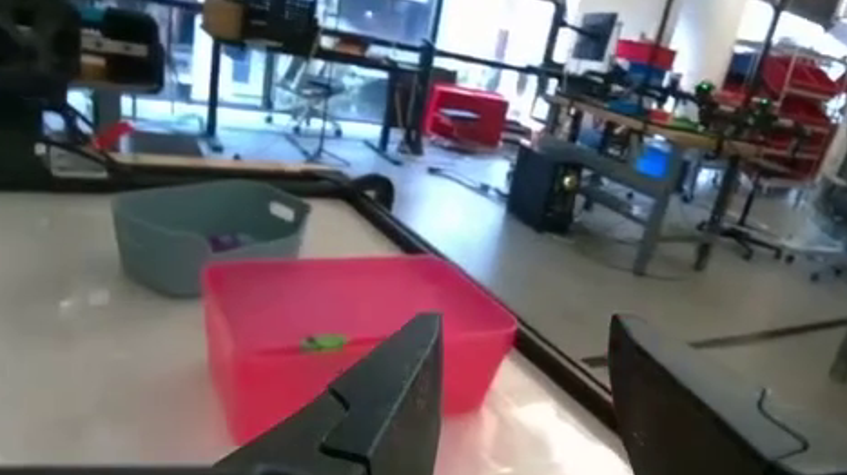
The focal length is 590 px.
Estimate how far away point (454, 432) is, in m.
0.377
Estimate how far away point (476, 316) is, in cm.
43.5
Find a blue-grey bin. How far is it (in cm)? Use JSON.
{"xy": [253, 207], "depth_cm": 56.6}
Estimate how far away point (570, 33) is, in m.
4.800
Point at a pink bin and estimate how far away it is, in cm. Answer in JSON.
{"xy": [280, 301], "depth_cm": 42.1}
